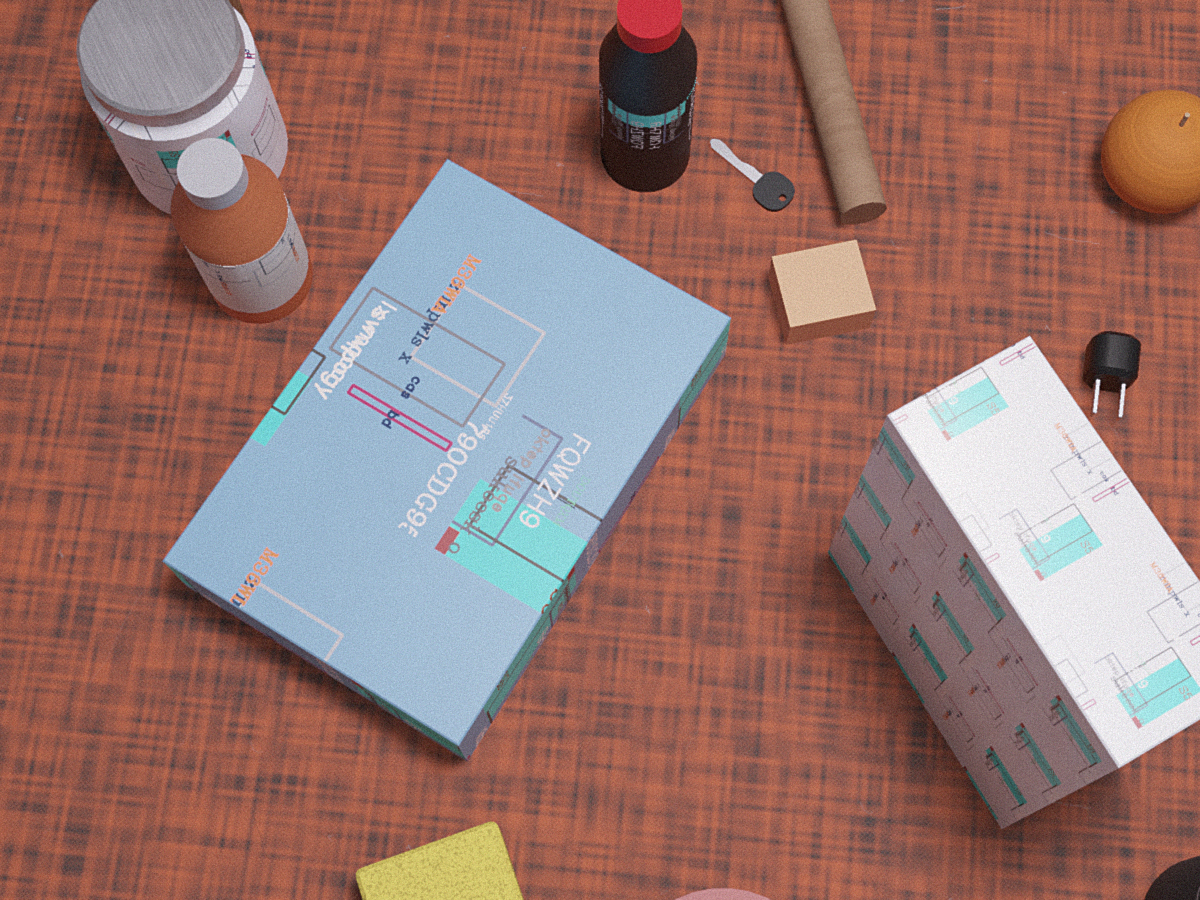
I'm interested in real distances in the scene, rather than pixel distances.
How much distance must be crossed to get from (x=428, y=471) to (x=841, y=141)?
279 millimetres

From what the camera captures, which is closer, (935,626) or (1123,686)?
(1123,686)

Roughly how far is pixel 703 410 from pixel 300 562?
0.717ft

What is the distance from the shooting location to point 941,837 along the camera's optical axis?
84.3 cm

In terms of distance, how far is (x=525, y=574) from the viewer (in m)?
0.831

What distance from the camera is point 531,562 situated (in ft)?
2.733

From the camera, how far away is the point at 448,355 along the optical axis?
865mm

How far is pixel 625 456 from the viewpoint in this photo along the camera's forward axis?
848 millimetres

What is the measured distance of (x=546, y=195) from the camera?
94.7 centimetres

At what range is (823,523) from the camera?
35.07 inches

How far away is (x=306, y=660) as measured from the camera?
868mm

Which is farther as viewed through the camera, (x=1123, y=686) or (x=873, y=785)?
(x=873, y=785)

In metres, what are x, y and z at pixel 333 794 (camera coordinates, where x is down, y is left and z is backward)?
(0.164, 0.127, -0.852)

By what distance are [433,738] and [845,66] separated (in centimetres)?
41.0

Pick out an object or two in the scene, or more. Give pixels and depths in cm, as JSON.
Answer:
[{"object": "bottle", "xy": [647, 95], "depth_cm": 85.2}, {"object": "block", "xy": [821, 292], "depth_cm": 90.2}]

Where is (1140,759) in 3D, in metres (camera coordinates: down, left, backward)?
(0.147, -0.257, -0.853)

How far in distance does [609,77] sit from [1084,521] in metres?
0.326
